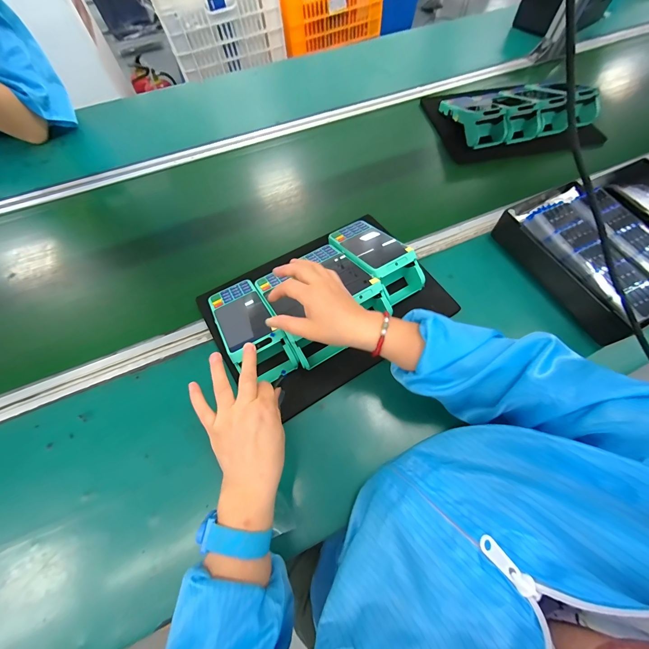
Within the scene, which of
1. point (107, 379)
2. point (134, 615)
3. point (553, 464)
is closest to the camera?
point (553, 464)

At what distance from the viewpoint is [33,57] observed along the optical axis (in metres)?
0.654

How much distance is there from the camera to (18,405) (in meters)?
0.407

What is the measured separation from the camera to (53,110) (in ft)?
2.194

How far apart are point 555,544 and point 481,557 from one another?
0.045m

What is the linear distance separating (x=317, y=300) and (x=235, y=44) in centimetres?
143.3

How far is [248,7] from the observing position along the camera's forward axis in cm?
110.5

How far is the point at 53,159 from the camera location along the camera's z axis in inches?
25.73

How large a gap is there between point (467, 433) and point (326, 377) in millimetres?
191

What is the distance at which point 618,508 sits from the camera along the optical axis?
17.7 centimetres

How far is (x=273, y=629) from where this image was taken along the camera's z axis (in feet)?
0.747

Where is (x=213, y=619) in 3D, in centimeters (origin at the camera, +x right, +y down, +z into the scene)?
(-8.6, 22.7, 22.5)

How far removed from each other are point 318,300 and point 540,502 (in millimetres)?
250

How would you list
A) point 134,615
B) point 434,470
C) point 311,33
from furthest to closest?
point 311,33
point 134,615
point 434,470

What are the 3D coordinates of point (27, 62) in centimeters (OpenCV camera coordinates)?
(-64.7, -57.2, 63.7)

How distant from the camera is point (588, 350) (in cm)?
45.3

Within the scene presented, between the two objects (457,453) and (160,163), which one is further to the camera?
(160,163)

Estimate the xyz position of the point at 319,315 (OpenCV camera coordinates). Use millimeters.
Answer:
(-6, -10, 329)

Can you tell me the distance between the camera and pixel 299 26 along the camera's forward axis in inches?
48.51

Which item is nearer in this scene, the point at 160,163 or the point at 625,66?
the point at 160,163

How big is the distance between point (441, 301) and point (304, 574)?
0.457 m

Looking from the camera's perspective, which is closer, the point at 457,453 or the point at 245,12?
the point at 457,453

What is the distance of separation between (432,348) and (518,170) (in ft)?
1.944
